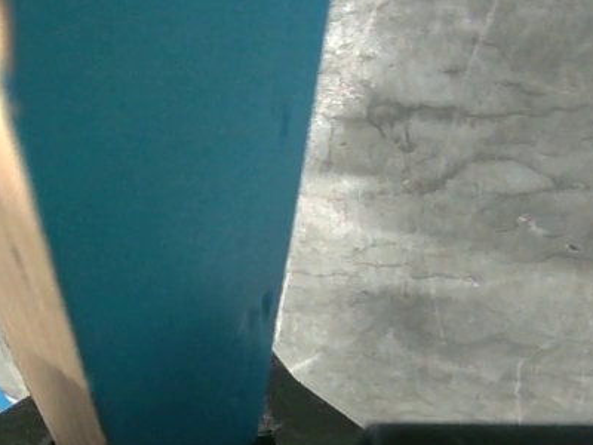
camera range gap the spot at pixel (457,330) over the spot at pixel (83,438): 11 cm
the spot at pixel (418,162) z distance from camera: 15 cm
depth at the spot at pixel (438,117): 14 cm
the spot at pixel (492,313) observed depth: 16 cm
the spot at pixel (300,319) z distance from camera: 20 cm
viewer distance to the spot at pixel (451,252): 16 cm
